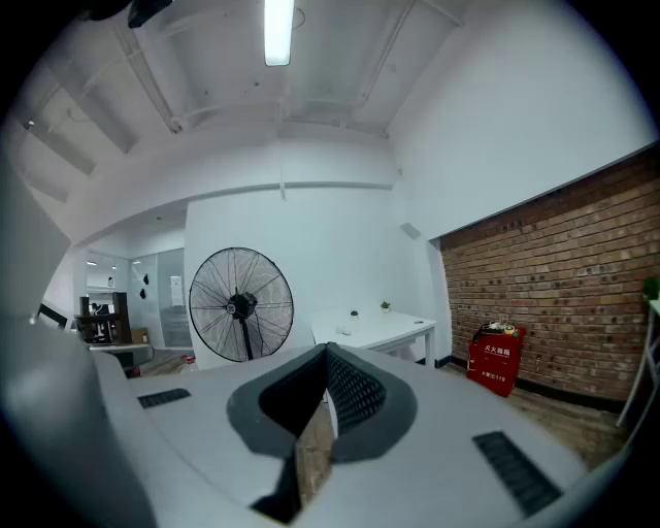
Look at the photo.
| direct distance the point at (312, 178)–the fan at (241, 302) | 1.28 meters |
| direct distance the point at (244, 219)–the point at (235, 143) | 0.99 meters |
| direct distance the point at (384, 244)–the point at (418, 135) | 1.25 meters |
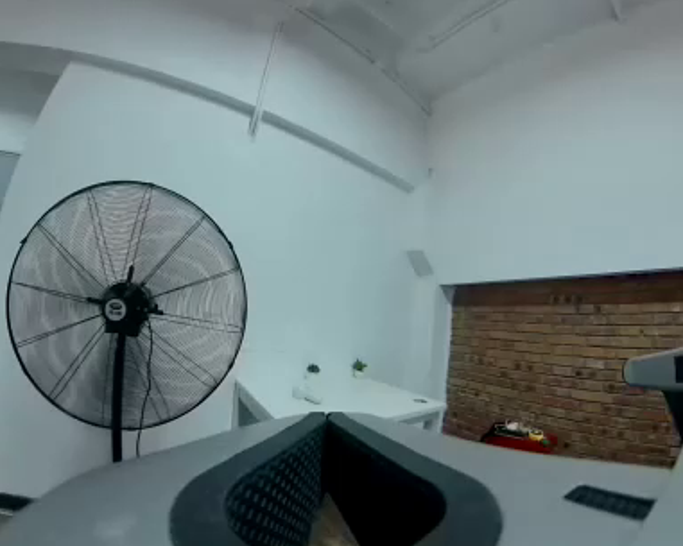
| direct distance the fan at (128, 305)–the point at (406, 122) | 2.17 meters |
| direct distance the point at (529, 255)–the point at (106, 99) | 2.28 meters |
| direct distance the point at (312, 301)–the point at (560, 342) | 1.39 meters |
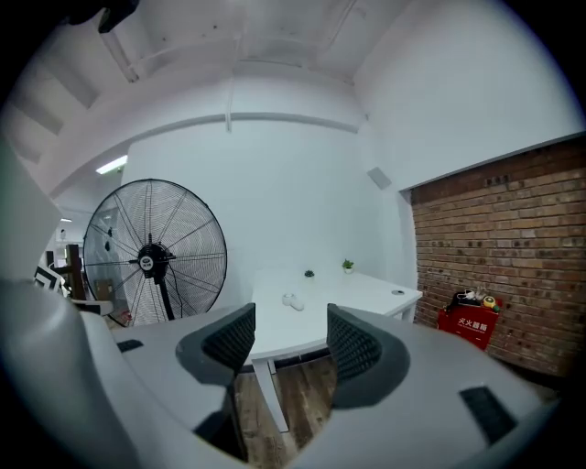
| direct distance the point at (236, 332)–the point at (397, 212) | 1.37 meters |
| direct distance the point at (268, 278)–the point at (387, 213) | 1.16 meters |
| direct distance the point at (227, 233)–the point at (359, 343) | 0.92 meters |
